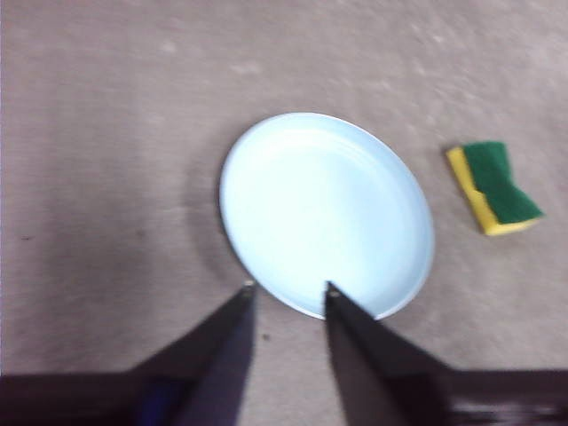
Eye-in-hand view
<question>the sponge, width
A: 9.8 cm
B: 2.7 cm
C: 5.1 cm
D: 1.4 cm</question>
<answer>C</answer>
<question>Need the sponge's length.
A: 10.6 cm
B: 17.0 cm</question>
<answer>A</answer>
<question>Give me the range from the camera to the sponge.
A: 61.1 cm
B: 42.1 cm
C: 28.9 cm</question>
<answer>B</answer>
